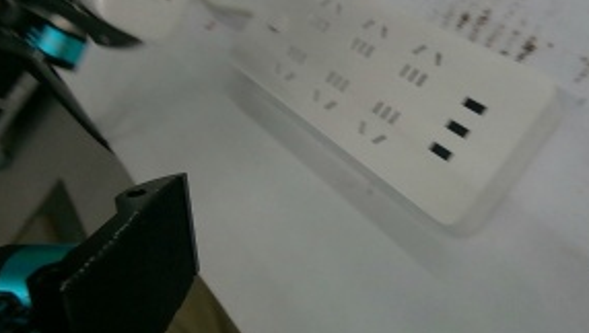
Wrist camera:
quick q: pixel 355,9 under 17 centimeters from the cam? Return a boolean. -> false
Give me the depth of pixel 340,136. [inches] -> about 10.1 inches
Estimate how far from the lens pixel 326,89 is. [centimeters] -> about 27.2 centimeters
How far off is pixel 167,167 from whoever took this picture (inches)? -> about 15.0 inches
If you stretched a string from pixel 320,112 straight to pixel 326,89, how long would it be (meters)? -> about 0.015 meters
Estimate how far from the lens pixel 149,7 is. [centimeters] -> about 16.0 centimeters
